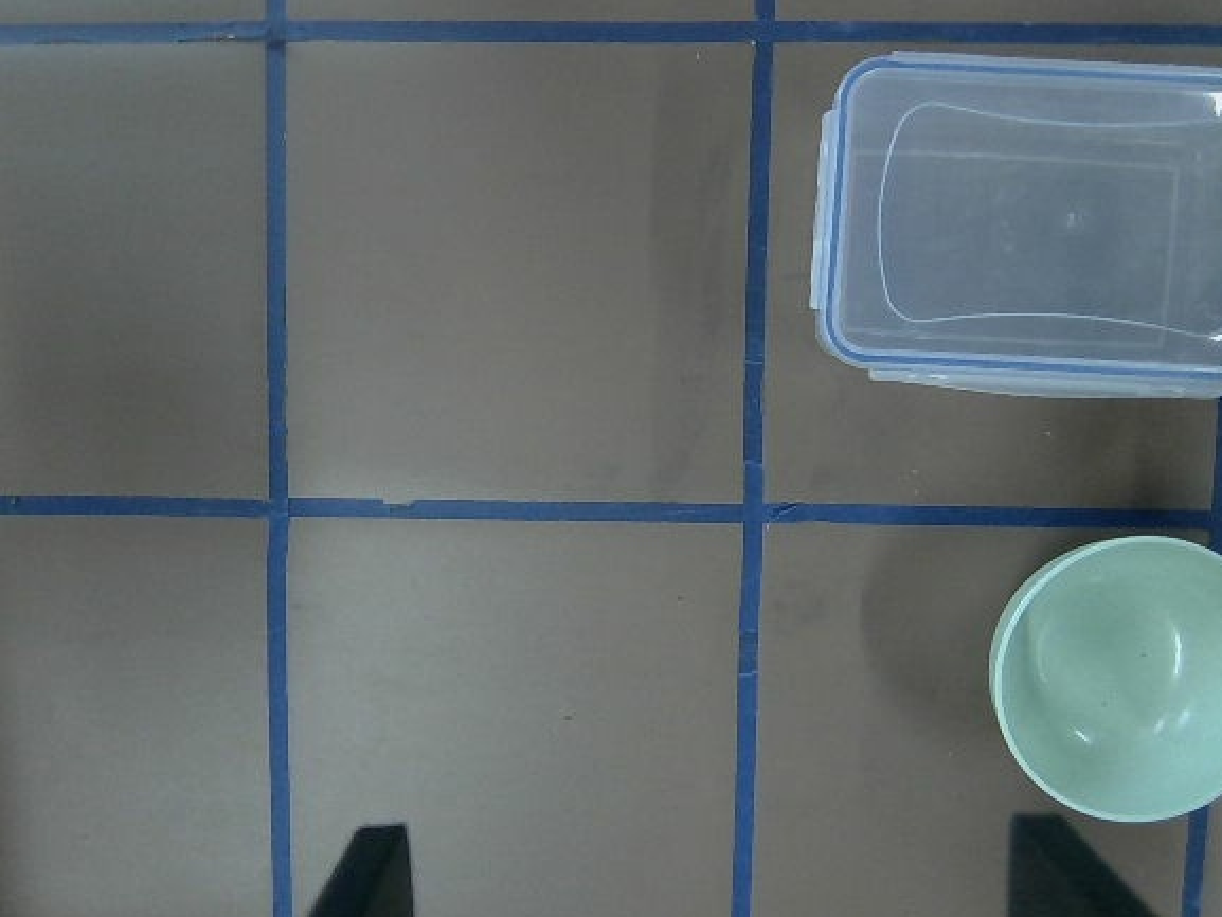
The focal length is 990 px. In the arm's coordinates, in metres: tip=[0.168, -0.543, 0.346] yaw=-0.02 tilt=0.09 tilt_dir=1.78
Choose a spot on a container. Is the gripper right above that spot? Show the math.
Container: at (1043, 227)
Spot straight below the gripper: (672, 585)
Offset right in the picture ≈ 0.162 m
Offset up in the picture ≈ 0.162 m
Picture right, in the arm's axes = (cos(yaw), sin(yaw)) = (cos(-0.02), sin(-0.02)) = (1.000, -0.020)
Picture up, in the arm's axes = (-sin(yaw), cos(yaw)) = (0.020, 1.000)
Move = offset right · picture right + offset up · picture up = 0.162 · (1.000, -0.020) + 0.162 · (0.020, 1.000) = (0.165, 0.159) m
Goal = tip + move = (0.168, -0.543) + (0.165, 0.159) = (0.333, -0.384) m
Distance to move = √(0.165² + 0.159²) = 0.229 m
Lined up (within 0.02 m)? 0.229 ≥ 0.02, so no
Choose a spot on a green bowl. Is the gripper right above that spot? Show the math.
Green bowl: at (1138, 655)
Spot straight below the gripper: (672, 585)
Offset right in the picture ≈ 0.236 m
Offset up in the picture ≈ -0.039 m
Picture right, in the arm's axes = (cos(yaw), sin(yaw)) = (cos(-0.02), sin(-0.02)) = (1.000, -0.020)
Picture up, in the arm's axes = (-sin(yaw), cos(yaw)) = (0.020, 1.000)
Move = offset right · picture right + offset up · picture up = 0.236 · (1.000, -0.020) + (-0.039) · (0.020, 1.000) = (0.235, -0.044) m
Goal = tip + move = (0.168, -0.543) + (0.235, -0.044) = (0.403, -0.587) m
Distance to move = √(0.235² + (-0.044)²) = 0.239 m
Lined up (within 0.02 m)? 0.239 ≥ 0.02, so no
